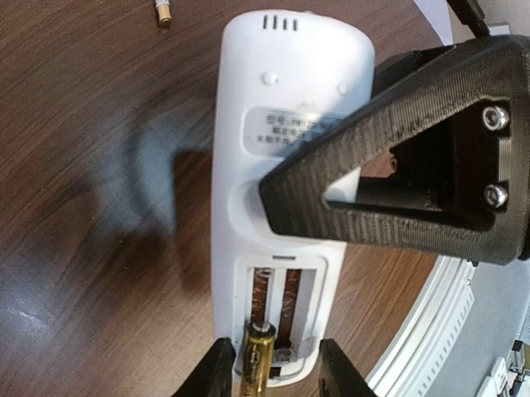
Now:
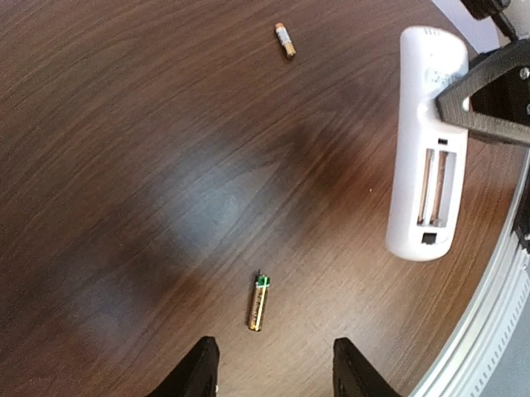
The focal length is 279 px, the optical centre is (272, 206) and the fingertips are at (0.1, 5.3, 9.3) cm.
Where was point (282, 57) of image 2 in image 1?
[154, 24]
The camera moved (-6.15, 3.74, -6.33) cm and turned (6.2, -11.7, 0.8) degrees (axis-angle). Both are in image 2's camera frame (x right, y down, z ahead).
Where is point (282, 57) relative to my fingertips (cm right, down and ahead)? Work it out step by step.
Same point in image 1: (154, 24)
Lens distortion: too large to triangulate
Estimated depth: about 25.0 cm
Right of the camera: about 1.1 cm
Down from the camera: about -14.8 cm
From the fingertips = (right, down, depth) - fingertips = (1.1, -14.8, 25.0) - (0.1, 5.3, 9.3) = (1.0, -20.1, 15.7) cm
Would closing now pinch that exact spot? no
